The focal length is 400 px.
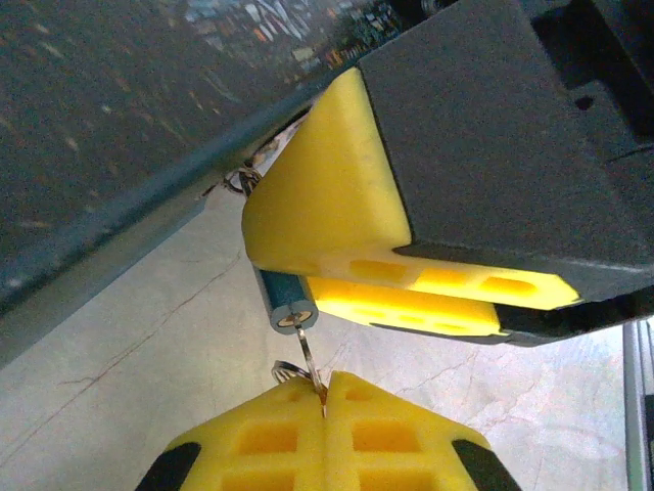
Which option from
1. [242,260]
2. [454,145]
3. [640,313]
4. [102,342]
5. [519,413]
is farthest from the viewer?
[519,413]

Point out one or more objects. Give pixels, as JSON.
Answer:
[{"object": "key", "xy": [310, 363]}]

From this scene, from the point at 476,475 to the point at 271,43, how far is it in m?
0.084

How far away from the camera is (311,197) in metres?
0.072

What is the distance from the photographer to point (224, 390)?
12.0 centimetres

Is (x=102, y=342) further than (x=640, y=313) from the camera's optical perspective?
Yes

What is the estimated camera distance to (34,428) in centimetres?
8.8

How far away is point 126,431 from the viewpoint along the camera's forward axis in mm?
99

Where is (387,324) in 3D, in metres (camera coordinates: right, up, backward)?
(0.019, -0.022, -0.115)

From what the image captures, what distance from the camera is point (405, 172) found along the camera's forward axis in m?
0.062

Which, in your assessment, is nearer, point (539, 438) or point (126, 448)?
point (126, 448)

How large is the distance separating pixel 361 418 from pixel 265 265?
3.4 cm

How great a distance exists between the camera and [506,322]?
0.333 ft

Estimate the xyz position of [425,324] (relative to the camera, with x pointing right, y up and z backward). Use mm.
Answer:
(28, -21, -108)

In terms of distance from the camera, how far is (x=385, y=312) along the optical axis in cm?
10.3

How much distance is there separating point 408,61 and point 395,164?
0.79 inches

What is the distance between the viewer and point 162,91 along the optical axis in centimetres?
6.0

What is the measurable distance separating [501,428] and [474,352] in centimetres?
4.0
